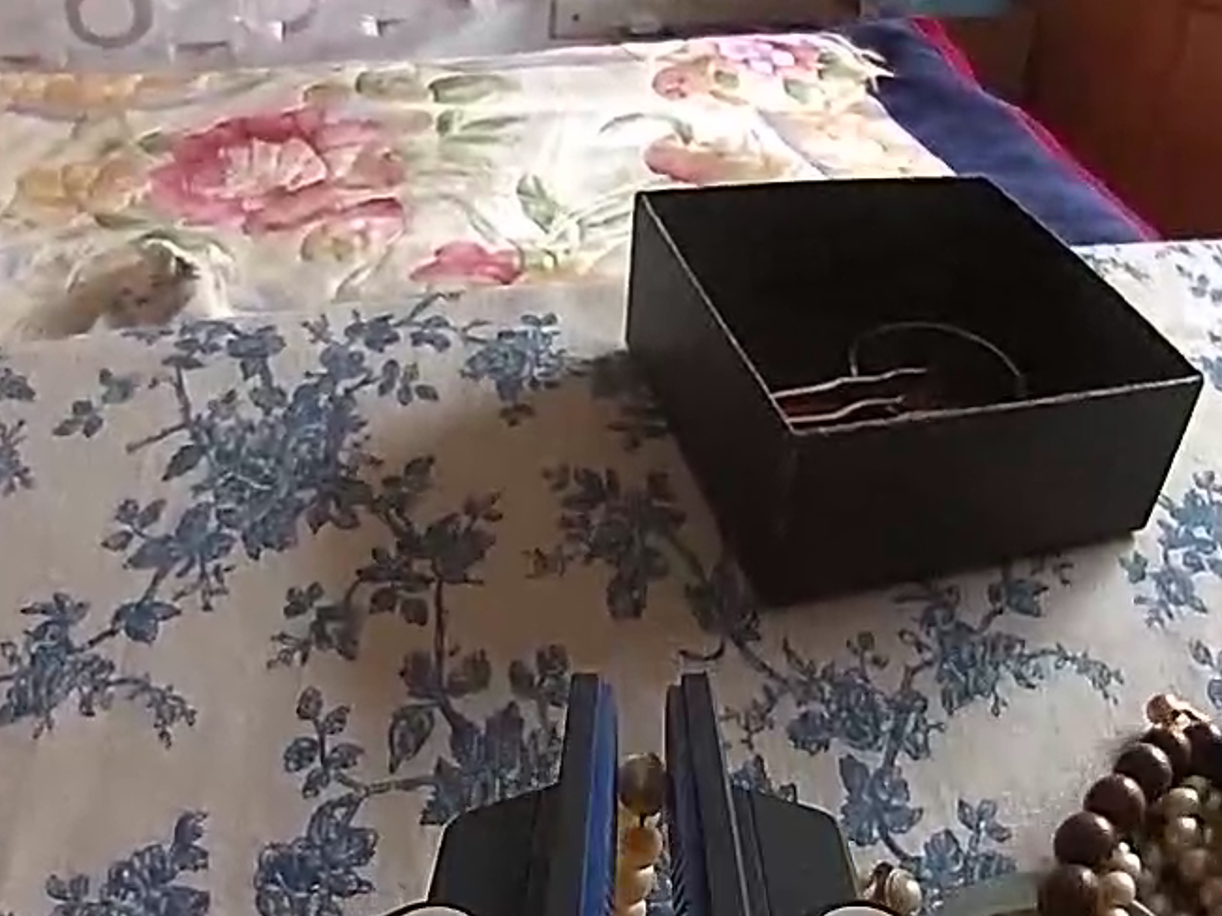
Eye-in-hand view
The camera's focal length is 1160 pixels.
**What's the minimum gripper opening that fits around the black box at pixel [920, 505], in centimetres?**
15.3 centimetres

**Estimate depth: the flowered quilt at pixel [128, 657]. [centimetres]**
26.2 centimetres

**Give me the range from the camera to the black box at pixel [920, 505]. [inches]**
11.1 inches

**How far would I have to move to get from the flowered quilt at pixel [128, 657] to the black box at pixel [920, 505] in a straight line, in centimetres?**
20.1 centimetres

